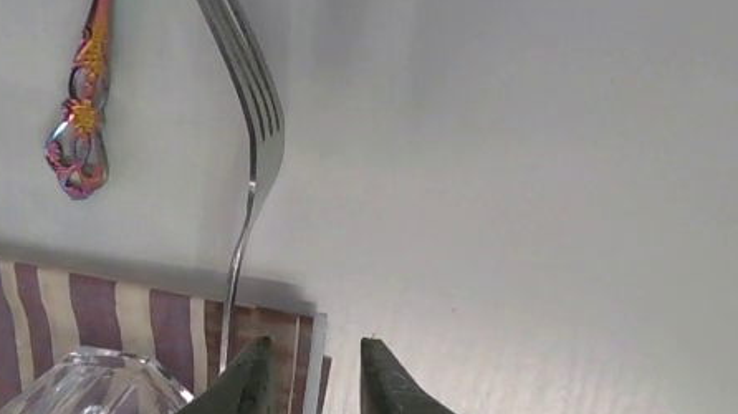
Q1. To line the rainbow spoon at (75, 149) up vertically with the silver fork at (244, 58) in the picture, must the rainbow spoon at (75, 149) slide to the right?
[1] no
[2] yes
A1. 2

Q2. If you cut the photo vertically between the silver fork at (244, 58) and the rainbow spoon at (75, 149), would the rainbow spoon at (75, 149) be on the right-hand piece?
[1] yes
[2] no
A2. 2

